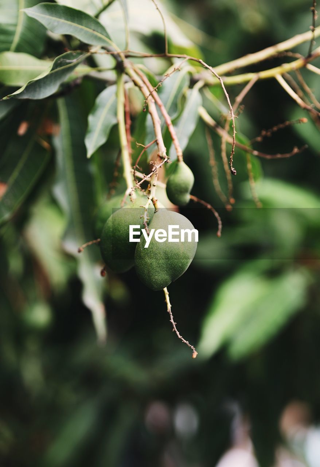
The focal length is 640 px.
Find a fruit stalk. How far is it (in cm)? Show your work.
Location: (123, 131)
Edge pixels: (119, 72), (132, 198)
Size in the image = √((132 - 119)² + (198 - 72)²) = 127 px
Real size ≈ 10.9 cm
Depth = focal length · real size / size in the image = 640 · 10.9 / 127 = 54.9 cm
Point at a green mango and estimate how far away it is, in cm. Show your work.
Location: (120, 235)
Edge pixels: (110, 268), (138, 193)
Size in the image = √((138 - 110)² + (268 - 193)²) = 80 px
Real size ≈ 6.4 cm
Depth = focal length · real size / size in the image = 640 · 6.4 / 80 = 51.2 cm
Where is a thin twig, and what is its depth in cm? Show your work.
Location: (243, 146)
Edge pixels: (198, 112), (290, 156)
Size in the image = √((290 - 198)² + (156 - 112)²) = 102 px
Real size ≈ 10.4 cm
Depth = focal length · real size / size in the image = 640 · 10.4 / 102 = 65.3 cm
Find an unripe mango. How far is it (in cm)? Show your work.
Location: (164, 252)
Edge pixels: (151, 288), (178, 213)
Size in the image = √((178 - 151)² + (288 - 213)²) = 80 px
Real size ≈ 5.9 cm
Depth = focal length · real size / size in the image = 640 · 5.9 / 80 = 47.2 cm
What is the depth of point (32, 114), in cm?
70.0
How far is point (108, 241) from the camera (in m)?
0.510
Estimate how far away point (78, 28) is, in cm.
55.7
